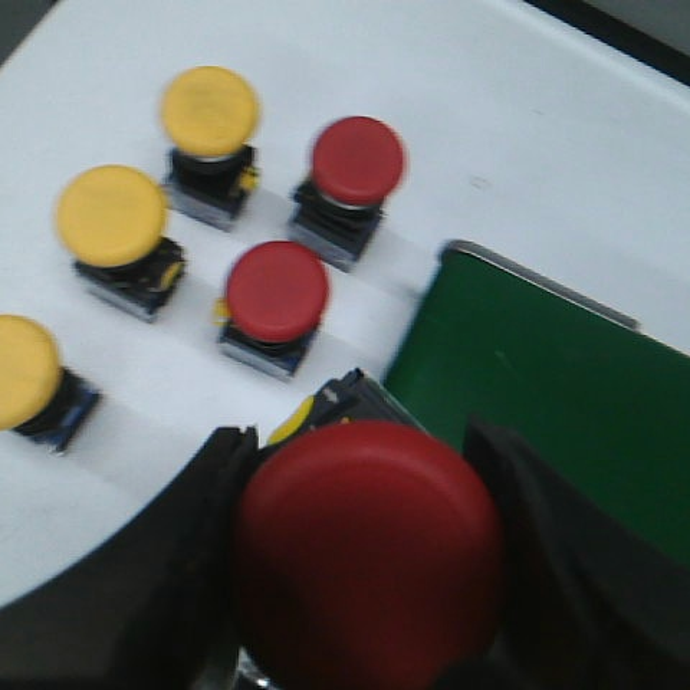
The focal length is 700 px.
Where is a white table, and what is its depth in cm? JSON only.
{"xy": [574, 145], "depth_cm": 37.5}
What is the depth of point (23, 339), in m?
0.23
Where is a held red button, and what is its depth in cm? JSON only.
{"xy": [365, 554], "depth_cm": 9.5}
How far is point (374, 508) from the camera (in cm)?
9.6
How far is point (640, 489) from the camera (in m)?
0.25
